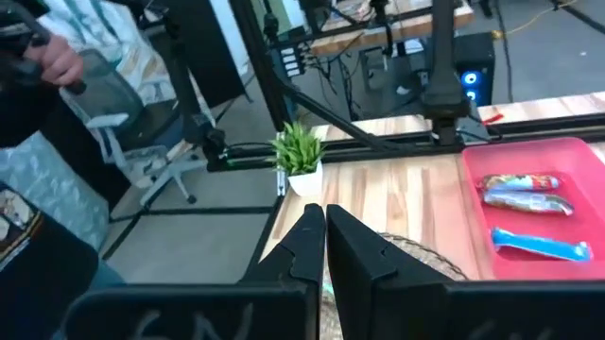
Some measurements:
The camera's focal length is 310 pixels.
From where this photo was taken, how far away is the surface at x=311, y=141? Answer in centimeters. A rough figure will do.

63 centimeters

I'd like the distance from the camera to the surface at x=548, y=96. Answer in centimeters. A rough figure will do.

208 centimeters

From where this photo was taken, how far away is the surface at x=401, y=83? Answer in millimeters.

2271 millimeters

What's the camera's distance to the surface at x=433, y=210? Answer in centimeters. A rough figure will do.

57 centimeters

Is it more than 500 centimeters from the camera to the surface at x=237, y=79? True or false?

False

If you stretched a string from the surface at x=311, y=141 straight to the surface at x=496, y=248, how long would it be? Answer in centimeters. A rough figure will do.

37 centimeters

